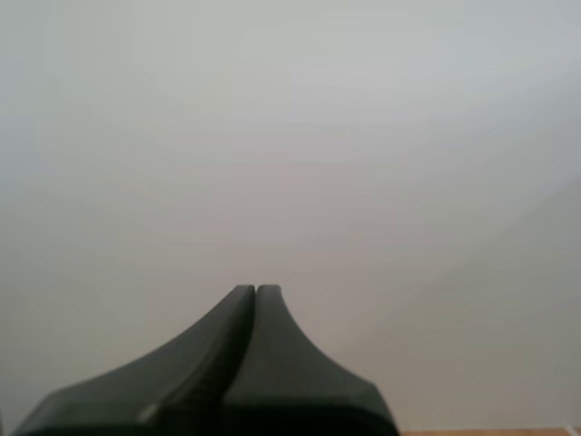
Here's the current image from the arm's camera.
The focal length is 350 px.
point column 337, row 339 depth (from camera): 22.4 inches
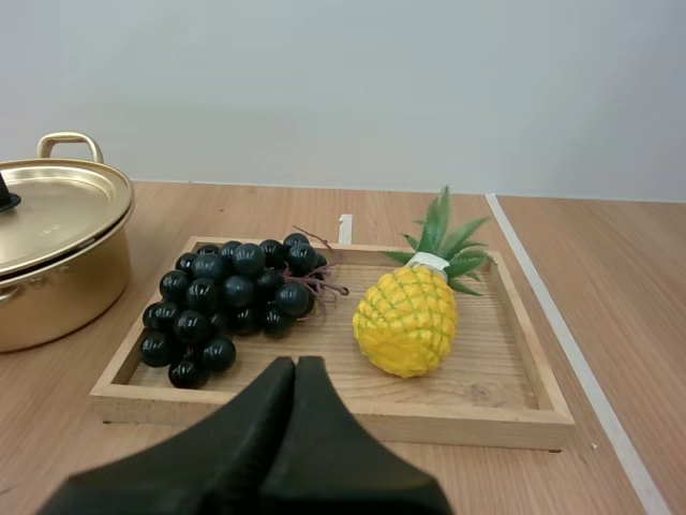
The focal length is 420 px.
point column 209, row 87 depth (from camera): 16.6 inches
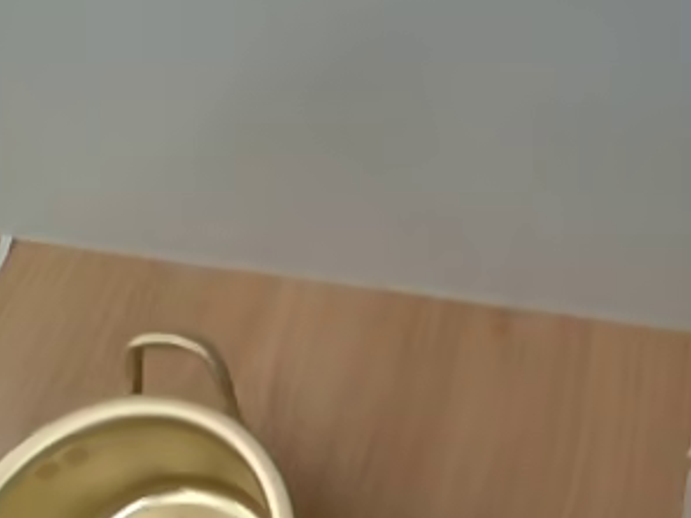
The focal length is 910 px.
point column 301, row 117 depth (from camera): 16.5 inches
